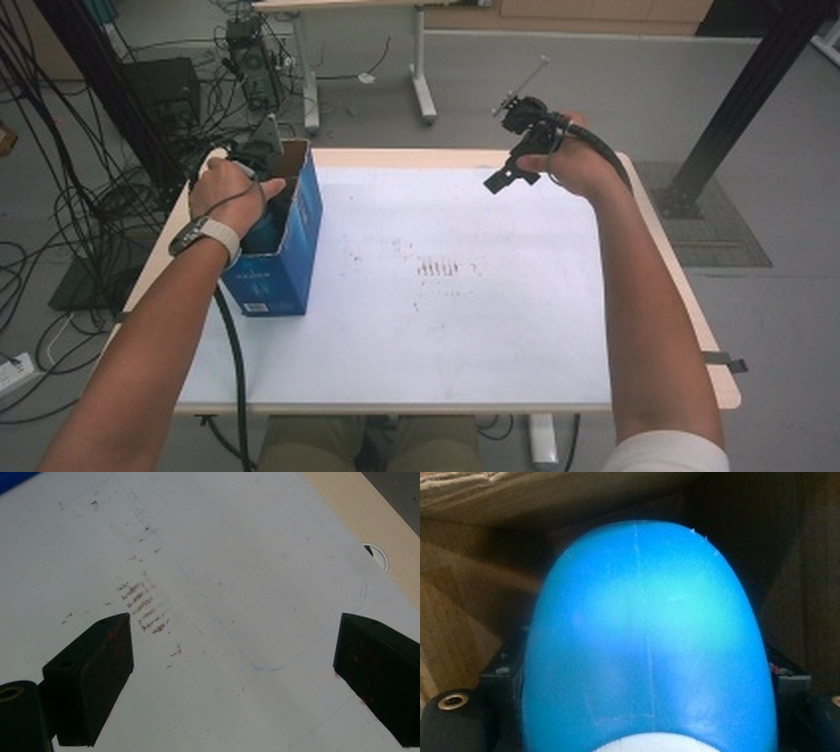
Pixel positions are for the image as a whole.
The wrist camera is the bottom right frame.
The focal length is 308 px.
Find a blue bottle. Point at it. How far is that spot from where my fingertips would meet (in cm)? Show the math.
Where the fingertips would meet: pixel (626, 642), depth ~ 11.4 cm
Blue bottle: pixel (647, 658), depth ~ 6.6 cm
Forward = object depth - fingertip depth = 6.6 - 11.4 = -4.8 cm
Right of the fingertips ~ 0.1 cm
Down from the fingertips ~ 0.0 cm
Distance = sqrt(forward**2 + right**2 + down**2) = sqrt((-4.8)**2 + 0.1**2 + 0.0**2) = 4.8 cm
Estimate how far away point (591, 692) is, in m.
0.066
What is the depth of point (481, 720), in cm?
6.4
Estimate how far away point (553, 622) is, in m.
0.074
